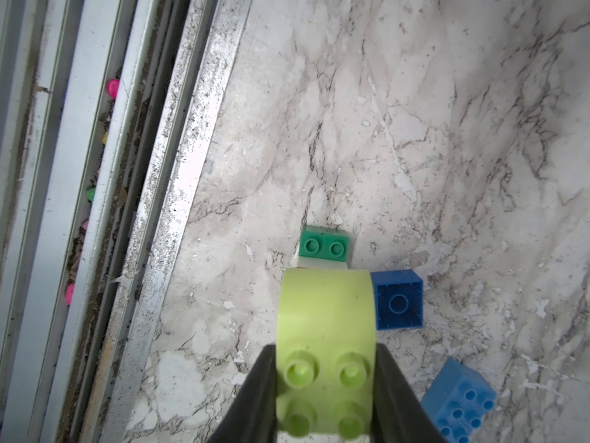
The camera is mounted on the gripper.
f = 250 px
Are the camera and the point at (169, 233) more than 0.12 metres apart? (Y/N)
Y
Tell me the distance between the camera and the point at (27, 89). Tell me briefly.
It's 0.174 metres away.
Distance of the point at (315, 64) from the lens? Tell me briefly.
The point at (315, 64) sits about 0.163 metres away.
